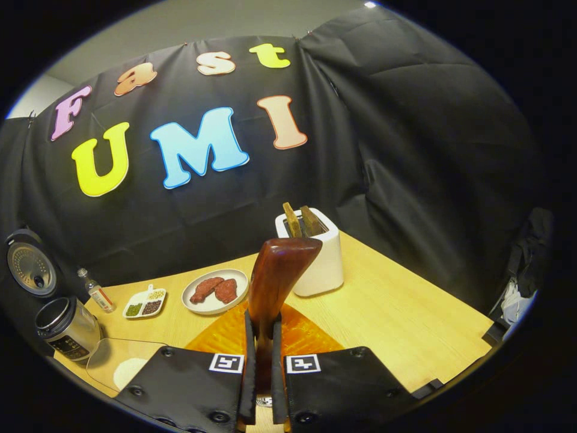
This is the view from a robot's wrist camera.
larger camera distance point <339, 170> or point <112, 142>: point <339, 170>
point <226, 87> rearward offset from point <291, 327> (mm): 595
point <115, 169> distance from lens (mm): 529
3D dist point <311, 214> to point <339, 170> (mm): 571
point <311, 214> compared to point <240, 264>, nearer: point <311, 214>
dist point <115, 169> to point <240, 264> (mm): 692
